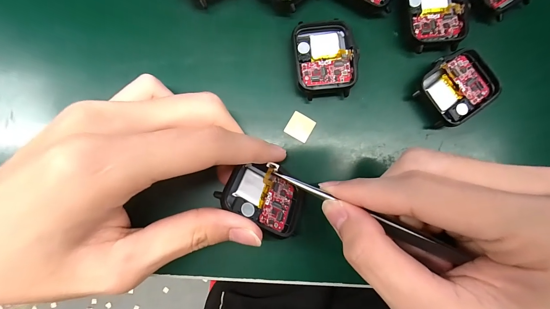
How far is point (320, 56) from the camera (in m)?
0.151
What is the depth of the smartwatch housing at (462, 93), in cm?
15.8
